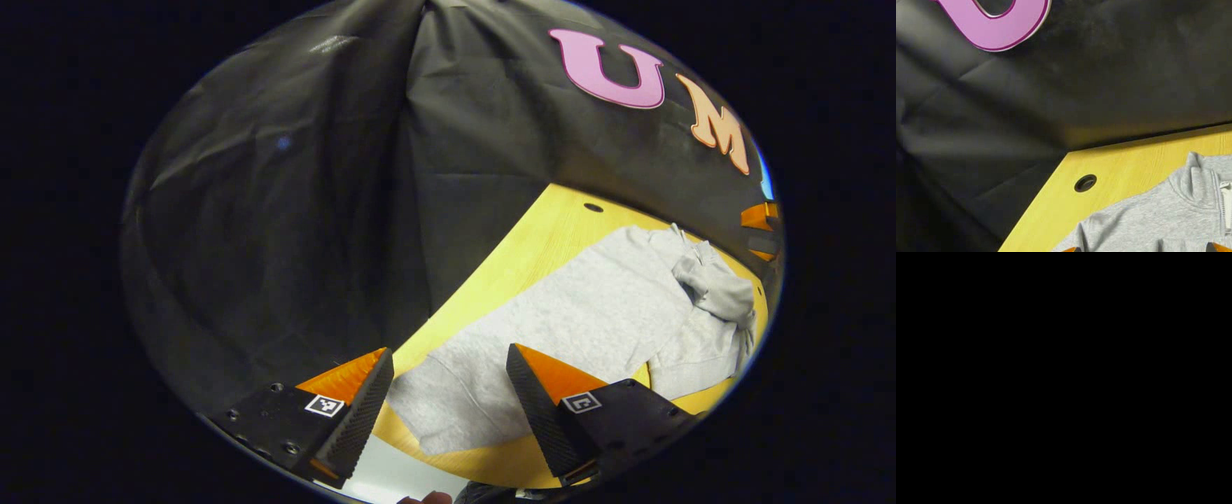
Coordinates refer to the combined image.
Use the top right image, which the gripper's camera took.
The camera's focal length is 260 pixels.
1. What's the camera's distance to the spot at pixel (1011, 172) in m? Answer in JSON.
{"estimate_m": 0.699}
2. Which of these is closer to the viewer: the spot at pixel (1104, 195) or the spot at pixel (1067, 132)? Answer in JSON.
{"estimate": "spot at pixel (1104, 195)"}
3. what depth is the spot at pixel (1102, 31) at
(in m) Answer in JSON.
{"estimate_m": 0.404}
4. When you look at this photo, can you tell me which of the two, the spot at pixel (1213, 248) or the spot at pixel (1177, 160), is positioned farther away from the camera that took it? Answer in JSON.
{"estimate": "spot at pixel (1177, 160)"}
